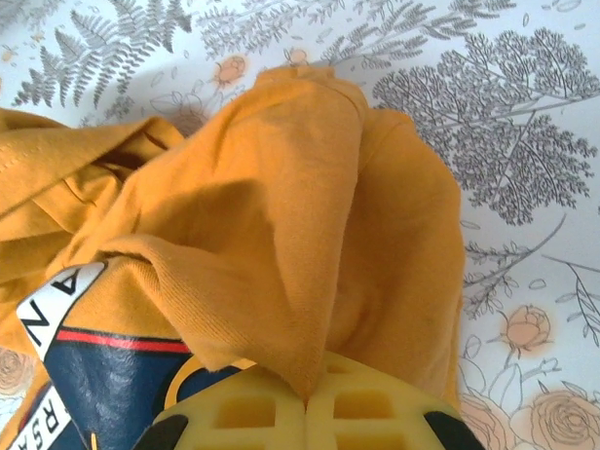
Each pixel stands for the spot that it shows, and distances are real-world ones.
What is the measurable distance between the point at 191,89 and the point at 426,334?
208 millimetres

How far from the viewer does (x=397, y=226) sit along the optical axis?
0.154m

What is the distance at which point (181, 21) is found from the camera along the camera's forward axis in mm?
268

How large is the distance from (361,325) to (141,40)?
0.843 feet

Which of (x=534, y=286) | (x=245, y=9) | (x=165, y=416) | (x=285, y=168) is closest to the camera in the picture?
(x=165, y=416)

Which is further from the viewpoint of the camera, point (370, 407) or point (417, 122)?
point (417, 122)

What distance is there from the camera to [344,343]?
0.452ft

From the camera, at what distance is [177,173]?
0.145 meters

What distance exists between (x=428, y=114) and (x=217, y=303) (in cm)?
16.6

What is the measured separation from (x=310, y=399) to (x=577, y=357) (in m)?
0.149

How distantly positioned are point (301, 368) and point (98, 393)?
0.206 feet

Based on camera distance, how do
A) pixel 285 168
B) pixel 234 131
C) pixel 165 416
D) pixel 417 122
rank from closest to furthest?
pixel 165 416 → pixel 285 168 → pixel 234 131 → pixel 417 122

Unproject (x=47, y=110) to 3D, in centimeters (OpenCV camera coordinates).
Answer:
(-19.0, -8.6, 28.2)

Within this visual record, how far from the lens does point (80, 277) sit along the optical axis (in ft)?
0.346

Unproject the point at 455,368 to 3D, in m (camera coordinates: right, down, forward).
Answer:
(0.069, 0.064, 0.167)

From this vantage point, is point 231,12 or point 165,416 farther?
point 231,12

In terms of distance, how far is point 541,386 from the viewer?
0.160 meters

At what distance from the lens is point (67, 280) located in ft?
0.351

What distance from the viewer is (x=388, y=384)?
0.237 feet

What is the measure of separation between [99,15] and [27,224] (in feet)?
0.683

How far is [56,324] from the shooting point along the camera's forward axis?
0.346 feet

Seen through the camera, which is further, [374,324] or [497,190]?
[497,190]

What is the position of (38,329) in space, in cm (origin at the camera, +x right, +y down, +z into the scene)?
(-7.5, 3.0, 10.8)
